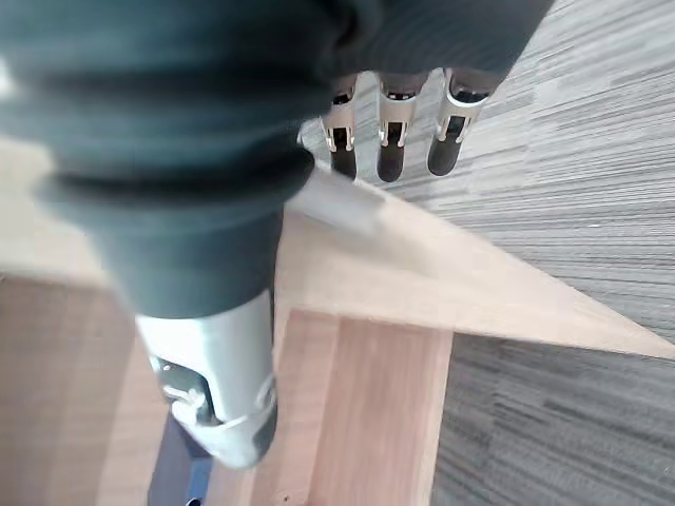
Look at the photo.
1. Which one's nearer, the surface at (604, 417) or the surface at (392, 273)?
the surface at (392, 273)
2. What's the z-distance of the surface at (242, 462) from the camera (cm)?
The surface at (242, 462) sits about 9.6cm away.
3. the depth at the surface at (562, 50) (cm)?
I'd estimate 70.8cm.
